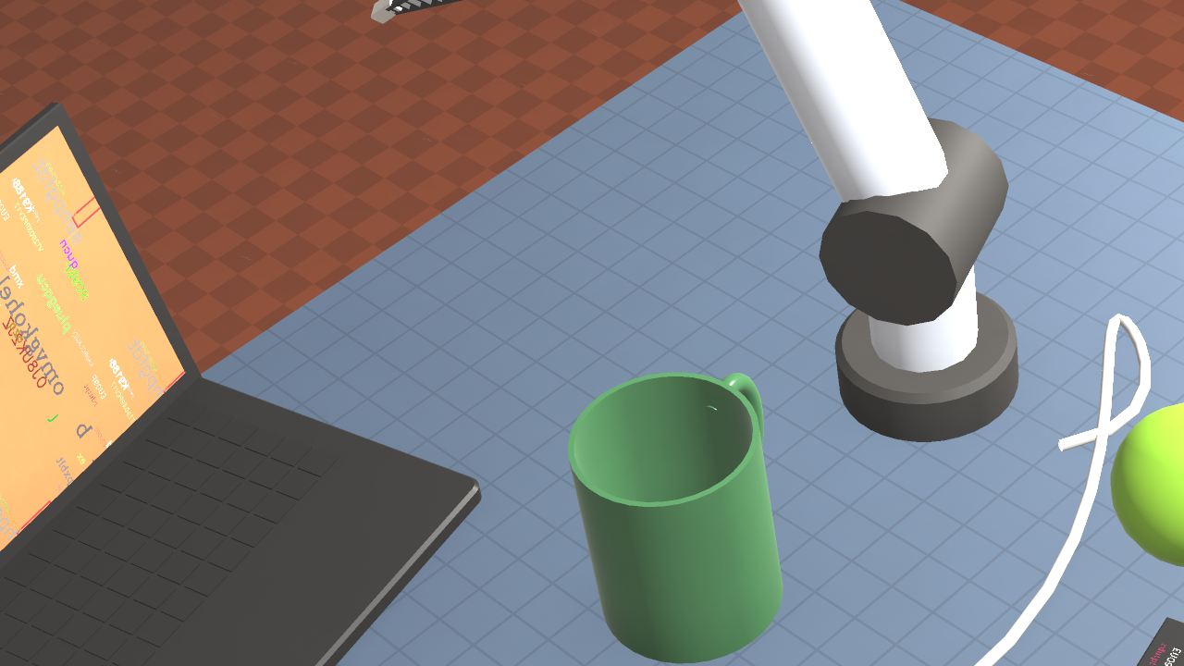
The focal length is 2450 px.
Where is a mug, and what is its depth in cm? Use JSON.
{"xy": [688, 548], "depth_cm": 113.4}
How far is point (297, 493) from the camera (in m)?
1.301
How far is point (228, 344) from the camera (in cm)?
268.4
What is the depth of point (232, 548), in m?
1.277
